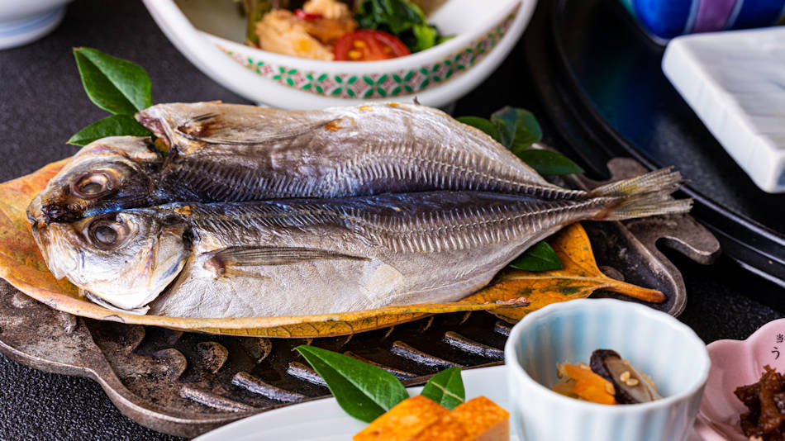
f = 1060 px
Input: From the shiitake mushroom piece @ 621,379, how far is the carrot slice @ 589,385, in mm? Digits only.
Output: 10
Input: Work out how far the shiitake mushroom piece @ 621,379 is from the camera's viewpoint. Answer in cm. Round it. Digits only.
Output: 32
